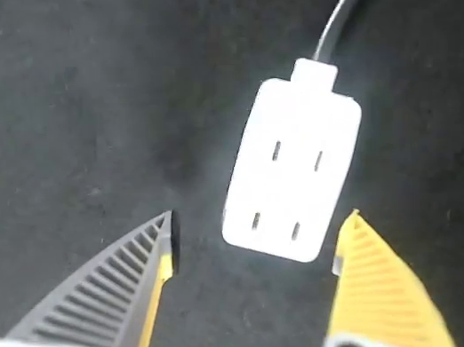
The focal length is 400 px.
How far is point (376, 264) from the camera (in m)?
0.10
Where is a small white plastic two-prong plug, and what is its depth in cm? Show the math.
Pixel: (295, 153)
Edges: (268, 253), (319, 63)
Size in the image = sqrt((319 - 268)^2 + (253 - 63)^2) = 197 px
True size: about 5.6 cm
Distance from the camera = focal length * true size / size in the image = 400 * 5.6 / 197 = 11.4 cm
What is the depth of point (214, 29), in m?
0.12
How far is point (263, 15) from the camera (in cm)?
11.9
